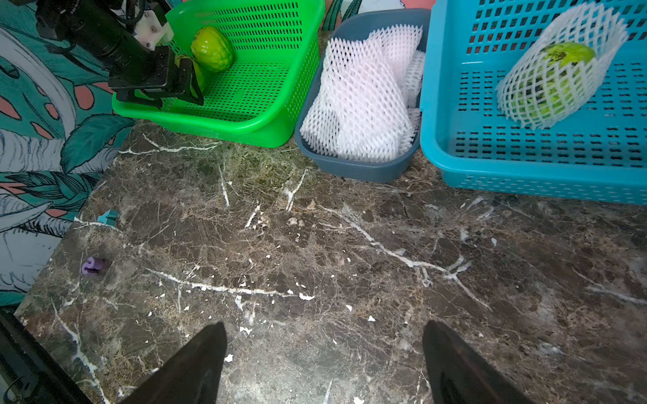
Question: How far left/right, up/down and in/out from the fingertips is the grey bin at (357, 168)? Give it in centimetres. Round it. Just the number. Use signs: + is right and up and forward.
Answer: 4, 0, 21

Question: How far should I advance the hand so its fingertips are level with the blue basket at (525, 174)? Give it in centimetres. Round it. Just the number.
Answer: 11

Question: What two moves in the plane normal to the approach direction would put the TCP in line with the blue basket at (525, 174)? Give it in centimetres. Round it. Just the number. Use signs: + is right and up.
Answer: 16, 3

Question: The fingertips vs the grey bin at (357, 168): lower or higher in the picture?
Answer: lower

